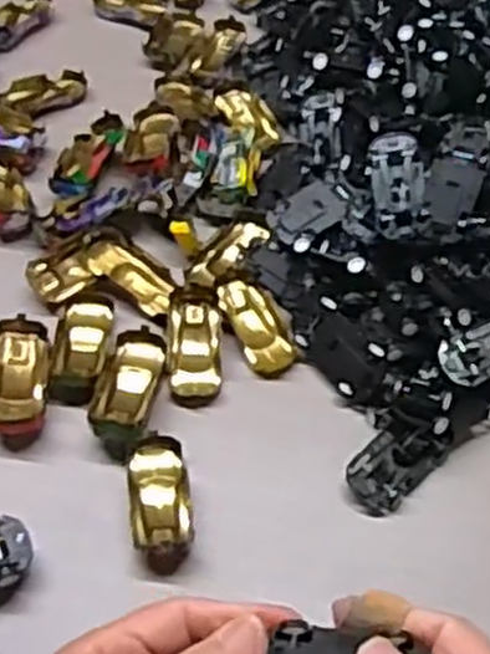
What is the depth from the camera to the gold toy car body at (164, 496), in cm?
45.3
